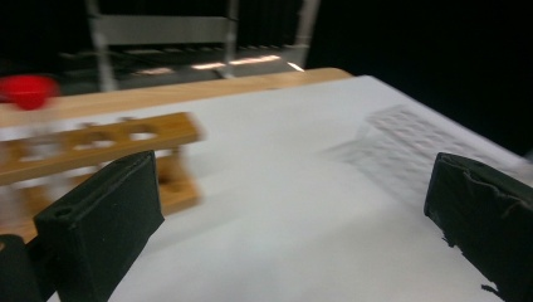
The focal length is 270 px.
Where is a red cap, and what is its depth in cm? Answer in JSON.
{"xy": [27, 89], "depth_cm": 14.6}
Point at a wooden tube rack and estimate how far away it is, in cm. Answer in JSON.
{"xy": [98, 144], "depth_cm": 19.6}
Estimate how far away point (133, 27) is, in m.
1.473
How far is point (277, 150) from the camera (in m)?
0.358
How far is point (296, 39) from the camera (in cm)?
260.1
